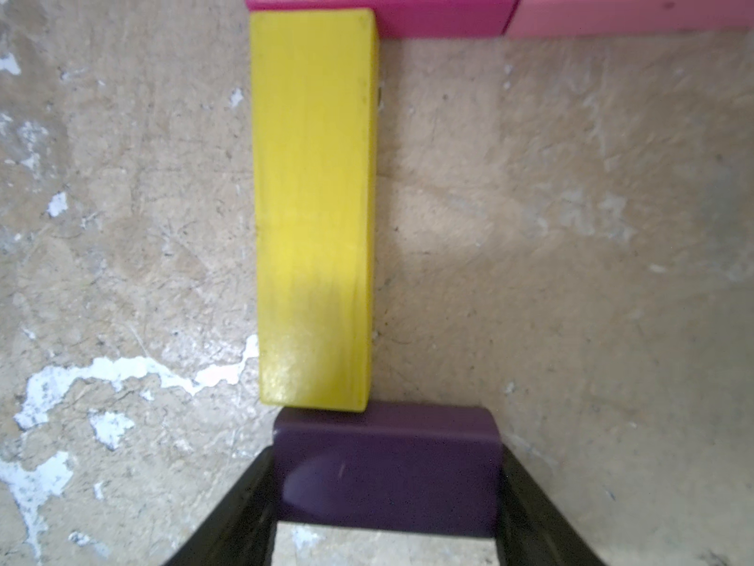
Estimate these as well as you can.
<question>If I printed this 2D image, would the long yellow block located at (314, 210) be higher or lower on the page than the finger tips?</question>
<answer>higher</answer>
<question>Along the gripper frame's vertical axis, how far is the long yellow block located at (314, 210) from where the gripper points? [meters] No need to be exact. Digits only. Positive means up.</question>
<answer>0.07</answer>
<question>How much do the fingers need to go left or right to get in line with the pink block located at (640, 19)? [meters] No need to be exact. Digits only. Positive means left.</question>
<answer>-0.06</answer>
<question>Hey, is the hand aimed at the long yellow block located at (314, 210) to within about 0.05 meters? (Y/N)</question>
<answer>N</answer>
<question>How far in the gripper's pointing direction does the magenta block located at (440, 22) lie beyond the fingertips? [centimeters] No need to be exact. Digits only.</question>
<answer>3</answer>
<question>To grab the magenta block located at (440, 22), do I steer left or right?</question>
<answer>right</answer>
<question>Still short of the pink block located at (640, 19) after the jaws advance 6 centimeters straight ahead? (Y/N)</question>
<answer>N</answer>
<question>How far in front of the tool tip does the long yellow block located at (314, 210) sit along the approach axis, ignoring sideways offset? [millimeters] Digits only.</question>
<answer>13</answer>
